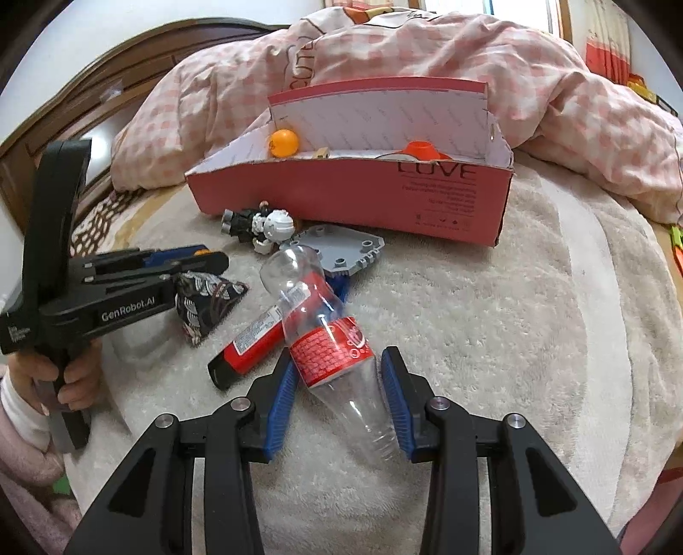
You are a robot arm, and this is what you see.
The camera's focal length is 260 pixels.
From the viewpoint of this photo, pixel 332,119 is 10.9 inches away.
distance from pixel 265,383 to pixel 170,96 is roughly 20.9 inches
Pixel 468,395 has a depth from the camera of 4.1 inches.
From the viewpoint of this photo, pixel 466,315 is 5.1 inches away.
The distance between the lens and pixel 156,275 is 5.0 inches.
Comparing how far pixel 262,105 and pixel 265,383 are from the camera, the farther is pixel 262,105.
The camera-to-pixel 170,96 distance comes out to 12.2 inches.
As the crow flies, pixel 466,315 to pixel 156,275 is 7.0 inches.
